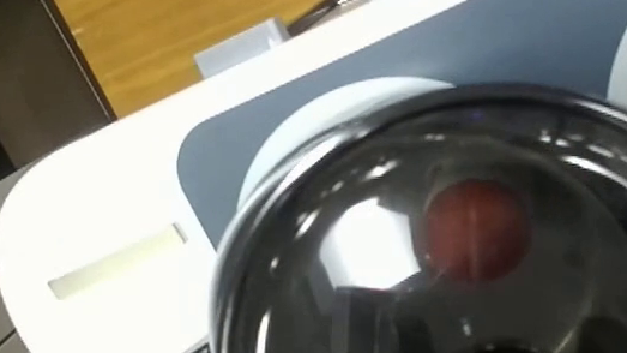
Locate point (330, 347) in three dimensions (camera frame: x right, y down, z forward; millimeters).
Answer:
(4, 37, 185)

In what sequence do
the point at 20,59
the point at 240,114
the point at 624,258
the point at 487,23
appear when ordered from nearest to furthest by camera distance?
the point at 624,258 → the point at 487,23 → the point at 240,114 → the point at 20,59

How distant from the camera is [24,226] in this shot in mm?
326

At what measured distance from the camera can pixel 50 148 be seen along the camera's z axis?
1.106 metres

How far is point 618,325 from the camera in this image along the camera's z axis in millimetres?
156

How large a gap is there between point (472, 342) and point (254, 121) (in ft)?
0.460

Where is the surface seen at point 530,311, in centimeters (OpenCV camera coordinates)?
(4.4, 2.7, 17.5)

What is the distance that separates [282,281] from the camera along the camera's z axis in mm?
188

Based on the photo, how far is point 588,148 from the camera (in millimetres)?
176

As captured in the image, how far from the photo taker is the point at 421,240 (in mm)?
181

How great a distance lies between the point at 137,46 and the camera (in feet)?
2.810

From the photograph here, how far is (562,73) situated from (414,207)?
11.2cm

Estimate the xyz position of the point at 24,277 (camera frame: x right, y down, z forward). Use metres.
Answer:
(-0.109, 0.039, 0.335)

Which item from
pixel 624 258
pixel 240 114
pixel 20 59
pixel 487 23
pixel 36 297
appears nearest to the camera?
pixel 624 258

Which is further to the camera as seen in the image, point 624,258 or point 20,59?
point 20,59

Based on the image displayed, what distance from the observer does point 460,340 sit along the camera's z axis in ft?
0.577

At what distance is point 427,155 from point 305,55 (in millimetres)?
111

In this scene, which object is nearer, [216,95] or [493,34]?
[493,34]

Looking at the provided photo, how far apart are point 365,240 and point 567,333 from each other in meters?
0.046

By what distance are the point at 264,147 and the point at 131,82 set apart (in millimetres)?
600

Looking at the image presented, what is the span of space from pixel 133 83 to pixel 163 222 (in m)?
0.576

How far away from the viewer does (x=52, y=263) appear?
33.1 cm

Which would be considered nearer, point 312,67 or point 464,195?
point 464,195
